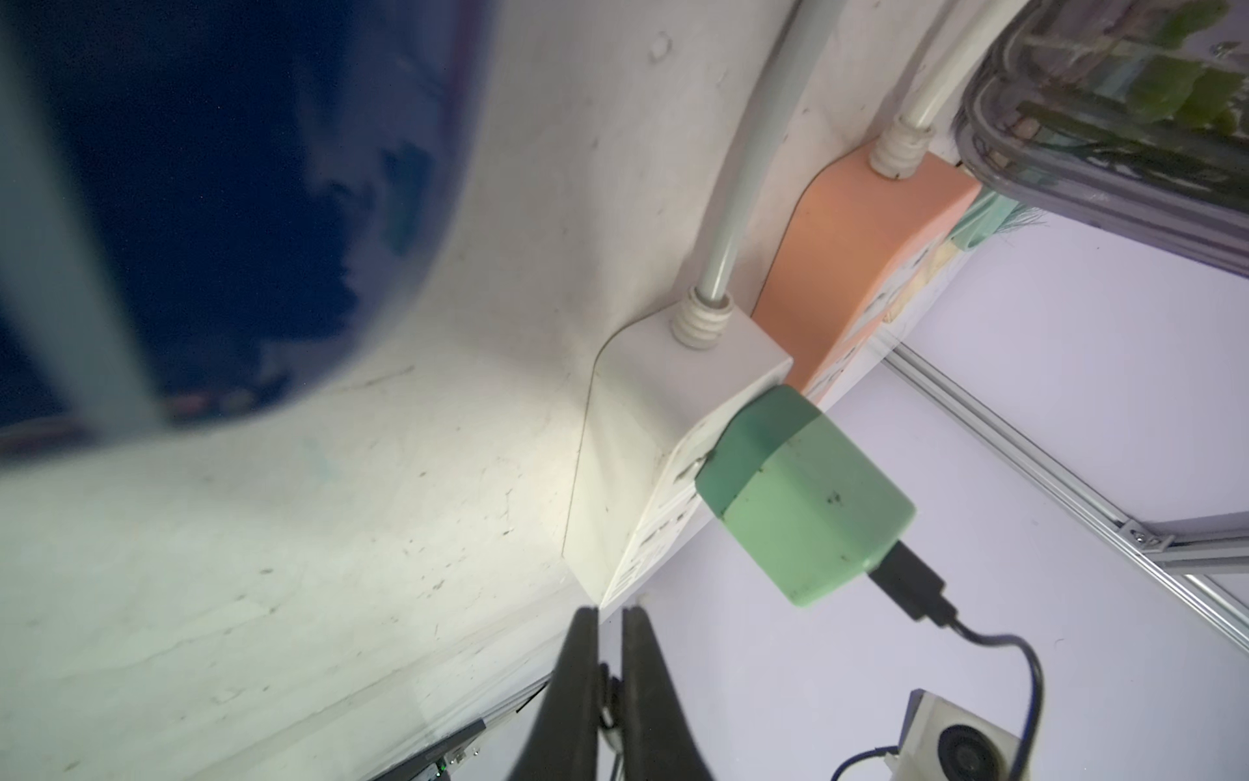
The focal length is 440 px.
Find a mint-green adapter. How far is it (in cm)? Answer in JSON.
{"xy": [808, 506], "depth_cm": 11.3}
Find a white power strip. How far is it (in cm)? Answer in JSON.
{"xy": [670, 394], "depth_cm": 11.0}
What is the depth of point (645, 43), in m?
0.064
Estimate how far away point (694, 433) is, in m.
0.109
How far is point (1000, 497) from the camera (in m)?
0.628
